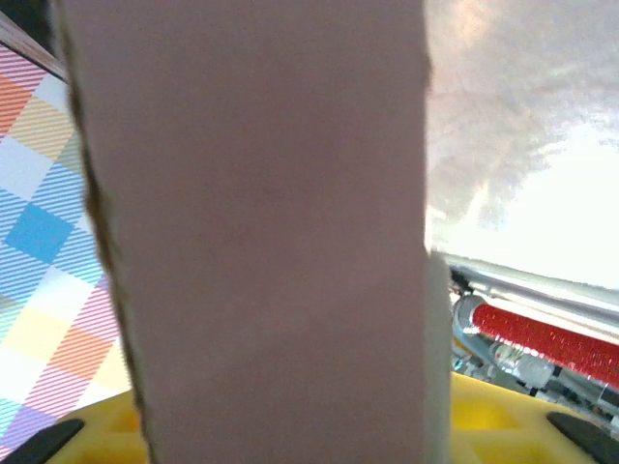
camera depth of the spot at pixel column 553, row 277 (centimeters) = 28.3
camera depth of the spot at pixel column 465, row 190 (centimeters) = 22.3
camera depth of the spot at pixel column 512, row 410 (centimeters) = 6.4
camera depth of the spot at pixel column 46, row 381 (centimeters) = 73.3
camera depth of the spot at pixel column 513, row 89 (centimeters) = 12.3
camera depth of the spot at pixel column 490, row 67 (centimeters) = 12.0
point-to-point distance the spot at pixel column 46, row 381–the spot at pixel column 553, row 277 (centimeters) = 86.2
